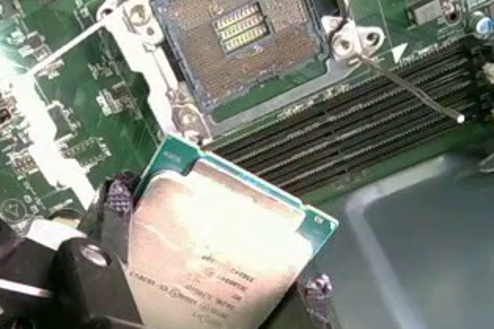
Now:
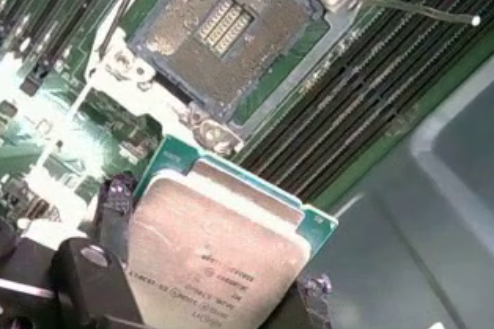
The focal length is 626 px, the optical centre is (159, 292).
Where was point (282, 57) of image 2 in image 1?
[277, 78]
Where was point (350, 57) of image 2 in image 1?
[331, 105]
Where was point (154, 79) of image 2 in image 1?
[160, 45]
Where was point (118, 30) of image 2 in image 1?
out of view
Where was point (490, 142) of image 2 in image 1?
[414, 225]
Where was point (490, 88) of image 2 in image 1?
[426, 182]
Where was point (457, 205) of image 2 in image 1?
[372, 266]
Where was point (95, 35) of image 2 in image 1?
out of view
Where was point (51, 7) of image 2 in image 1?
out of view
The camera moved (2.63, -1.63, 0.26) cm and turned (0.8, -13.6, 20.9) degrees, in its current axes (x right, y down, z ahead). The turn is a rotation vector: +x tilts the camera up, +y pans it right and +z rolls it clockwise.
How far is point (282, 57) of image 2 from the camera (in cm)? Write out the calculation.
Match in image 1: (277, 78)
Lens distortion: small
Without the rotation = (277, 78) rotated by (-0.8, 13.6, -20.9) degrees = (346, 18)
Shift in x = 346 - 282 = 64 px
Pixels from centre = 346 - 159 = 187 px
Depth = (focal length * move right - pixels from centre * move ahead) / shift = (626 * 2.63 - 187 * 0.26) / 64 = (1646.38 - 48.62) / 64 = 1597.76 / 64 = 25.0 cm
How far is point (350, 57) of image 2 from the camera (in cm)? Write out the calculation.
Match in image 1: (331, 105)
Lens distortion: small
Without the rotation = (331, 105) rotated by (-0.8, 13.6, -20.9) degrees = (413, 18)
Shift in x = 413 - 350 = 63 px
Pixels from centre = 413 - 159 = 254 px
Depth = (focal length * move right - pixels from centre * move ahead) / shift = (626 * 2.63 - 254 * 0.26) / 63 = (1646.38 - 66.04) / 63 = 1580.34 / 63 = 25.1 cm
